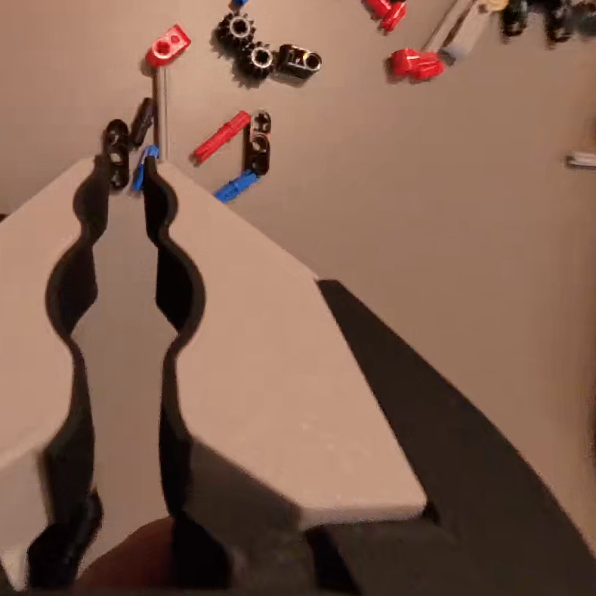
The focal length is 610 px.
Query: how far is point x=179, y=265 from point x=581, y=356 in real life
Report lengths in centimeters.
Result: 20.9 centimeters
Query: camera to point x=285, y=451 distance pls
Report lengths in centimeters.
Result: 7.4 centimeters
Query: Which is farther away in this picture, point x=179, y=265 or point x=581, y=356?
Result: Point x=581, y=356
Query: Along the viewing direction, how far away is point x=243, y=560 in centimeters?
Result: 8.0 centimeters
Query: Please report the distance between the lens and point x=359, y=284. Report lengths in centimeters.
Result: 23.2 centimeters
